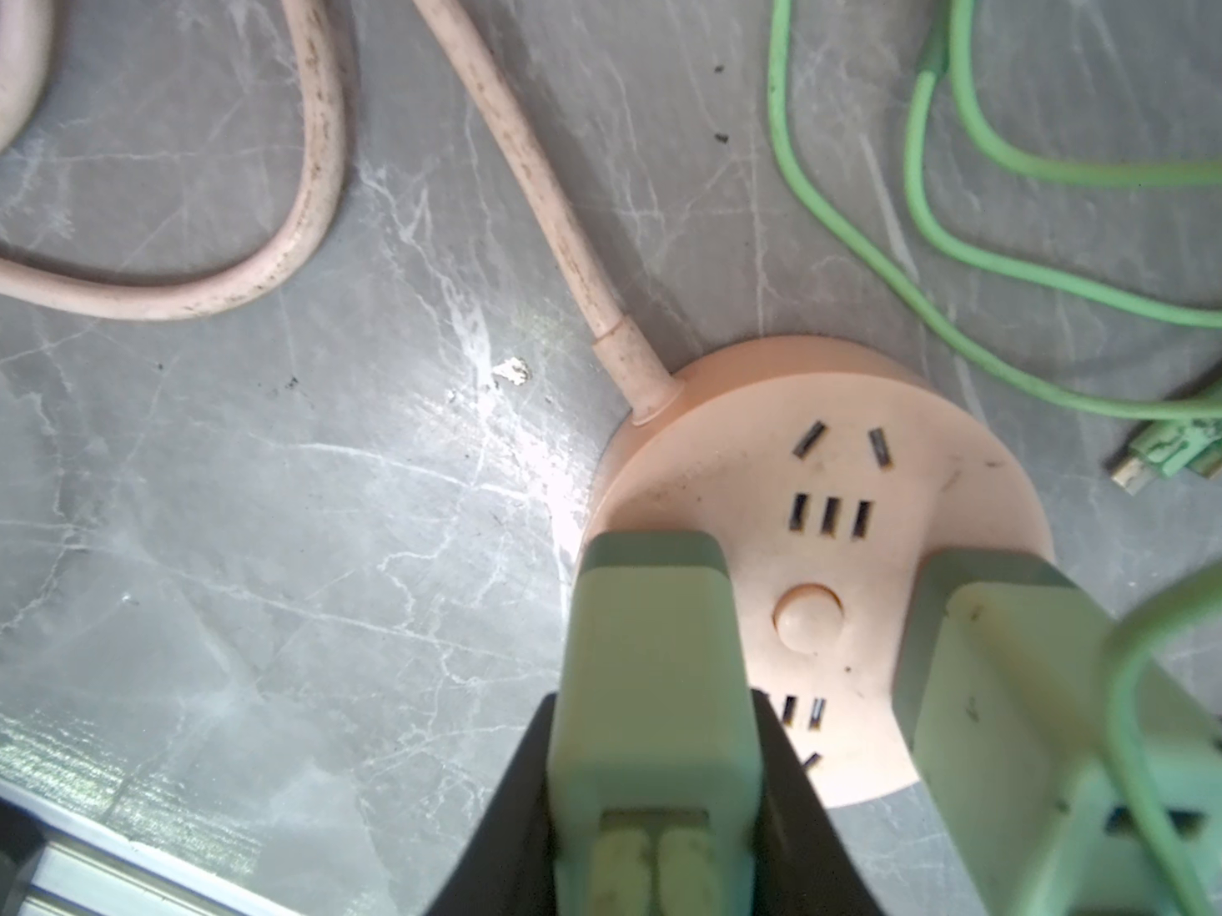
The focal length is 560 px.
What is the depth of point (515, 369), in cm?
13.3
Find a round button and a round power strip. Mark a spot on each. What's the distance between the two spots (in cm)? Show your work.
Round button: at (812, 608), depth ≈ 10.9 cm
Round power strip: at (806, 455), depth ≈ 10.6 cm
Gap across the image ≈ 2.8 cm
Depth gap = 10.9 − 10.6 = 0.3 cm
Distance = √(gap across the image² + depth gap²) = √(2.8² + 0.3²) = 2.8 cm
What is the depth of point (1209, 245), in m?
0.122
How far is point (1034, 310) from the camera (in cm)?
12.7
